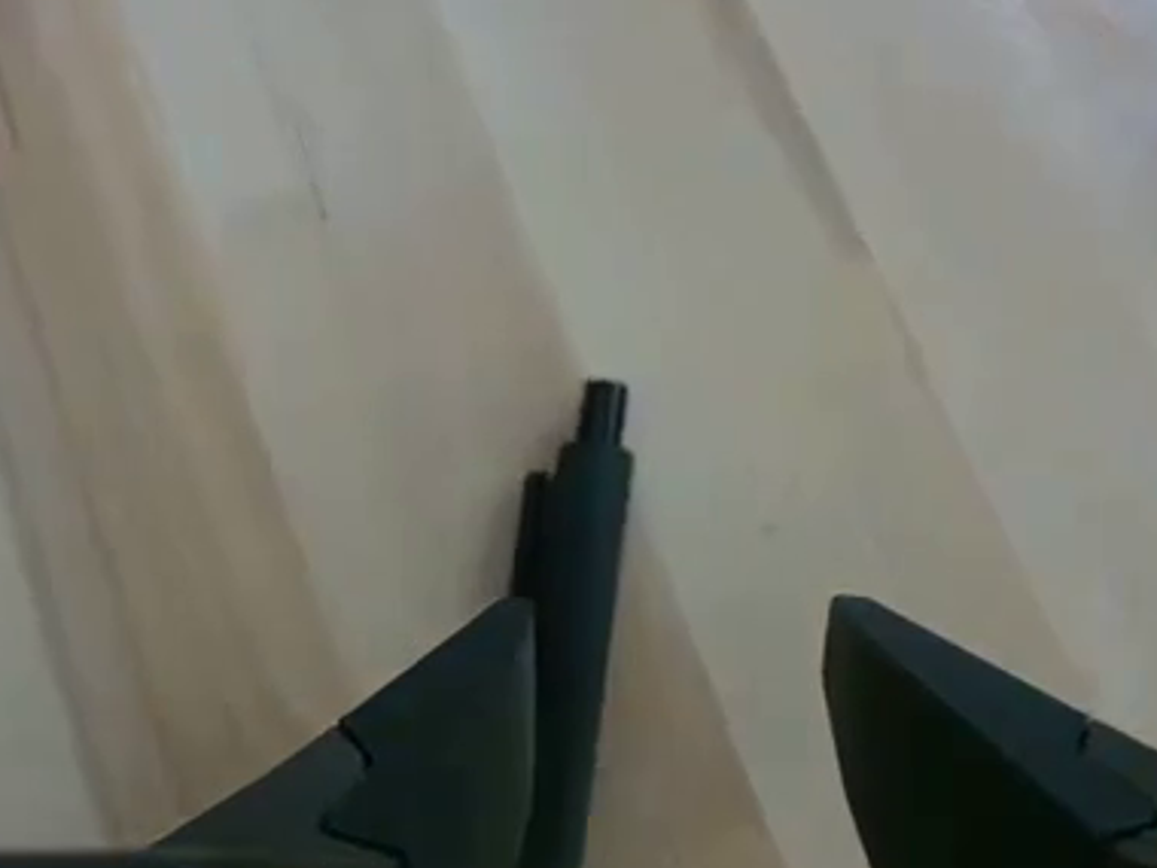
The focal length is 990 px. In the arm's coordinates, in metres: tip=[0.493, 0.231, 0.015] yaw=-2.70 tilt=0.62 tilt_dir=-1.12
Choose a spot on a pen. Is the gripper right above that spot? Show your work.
Pen: pixel (564, 671)
Where the gripper would land: (692, 667)
Error right in the picture ≈ -0.016 m
Error up in the picture ≈ -0.001 m
Picture right, in the arm's axes = (cos(yaw), sin(yaw)) = (cos(-2.70), sin(-2.70)) = (-0.904, -0.427)
Picture up, in the arm's axes = (-sin(yaw), cos(yaw)) = (0.427, -0.904)
Move = error right × picture right + error up × picture up = -0.016 × (-0.904, -0.427) + (-0.001) × (0.427, -0.904) = (0.014, 0.008) m
Goal = tip + move = (0.493, 0.231) + (0.014, 0.008) = (0.507, 0.239) m
Length of the move = √(0.014² + 0.008²) = 0.016 m
Lined up (within 0.02 m)? 0.016 < 0.02, so yes
